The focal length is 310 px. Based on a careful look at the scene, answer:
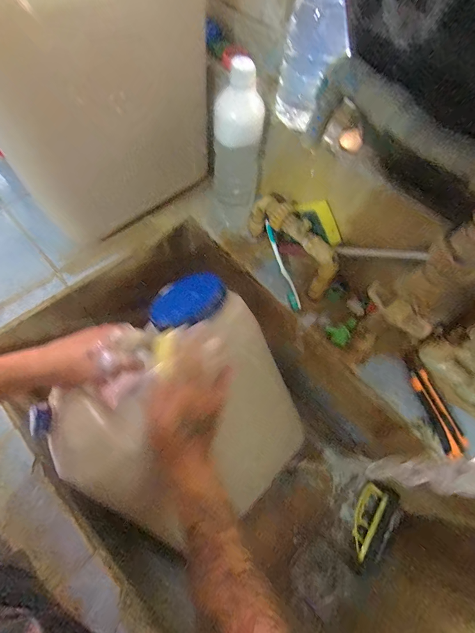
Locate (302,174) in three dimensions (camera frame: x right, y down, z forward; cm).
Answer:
(10.9, -23.6, 51.3)

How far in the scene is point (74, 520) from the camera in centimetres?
40.0

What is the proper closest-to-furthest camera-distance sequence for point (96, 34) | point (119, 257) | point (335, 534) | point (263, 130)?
point (96, 34) < point (263, 130) < point (119, 257) < point (335, 534)

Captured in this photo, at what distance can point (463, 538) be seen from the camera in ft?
1.588

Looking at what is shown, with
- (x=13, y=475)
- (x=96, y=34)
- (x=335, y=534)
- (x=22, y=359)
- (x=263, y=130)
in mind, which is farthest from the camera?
(x=335, y=534)

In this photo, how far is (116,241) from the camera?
58.4cm

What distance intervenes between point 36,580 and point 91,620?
0.083 meters

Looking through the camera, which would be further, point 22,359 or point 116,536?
point 116,536

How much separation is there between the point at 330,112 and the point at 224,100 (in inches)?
7.77

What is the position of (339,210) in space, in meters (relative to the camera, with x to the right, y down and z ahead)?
(0.160, -0.166, 0.483)

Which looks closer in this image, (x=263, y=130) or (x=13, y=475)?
(x=13, y=475)

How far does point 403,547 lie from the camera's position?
0.565 m

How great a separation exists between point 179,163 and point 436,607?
827 mm

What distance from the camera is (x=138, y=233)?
593mm

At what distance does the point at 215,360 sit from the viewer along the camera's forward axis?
401mm

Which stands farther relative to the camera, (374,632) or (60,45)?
(374,632)

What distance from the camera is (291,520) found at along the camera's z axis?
66.2 centimetres

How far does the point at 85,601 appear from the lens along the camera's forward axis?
357 millimetres

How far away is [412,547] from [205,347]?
0.534 meters

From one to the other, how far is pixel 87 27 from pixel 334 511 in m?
0.896

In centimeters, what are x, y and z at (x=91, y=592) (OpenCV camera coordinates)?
(-17.1, 32.3, 36.1)

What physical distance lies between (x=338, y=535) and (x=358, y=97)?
0.749m

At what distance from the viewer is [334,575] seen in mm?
612
